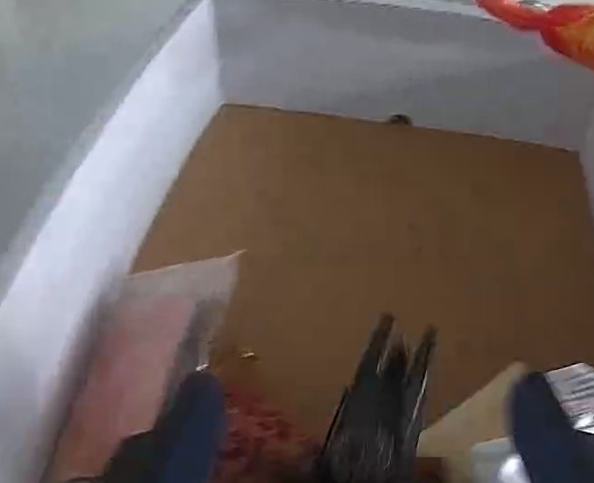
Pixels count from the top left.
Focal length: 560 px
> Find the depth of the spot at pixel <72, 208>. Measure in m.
Close to 0.257 meters.
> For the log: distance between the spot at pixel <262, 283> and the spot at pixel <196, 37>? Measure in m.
Approximately 0.177 meters.
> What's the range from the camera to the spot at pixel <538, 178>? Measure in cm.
The camera is 37.2 centimeters from the spot at pixel <538, 178>.
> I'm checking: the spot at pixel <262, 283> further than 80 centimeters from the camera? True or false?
False
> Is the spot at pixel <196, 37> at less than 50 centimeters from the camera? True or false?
True
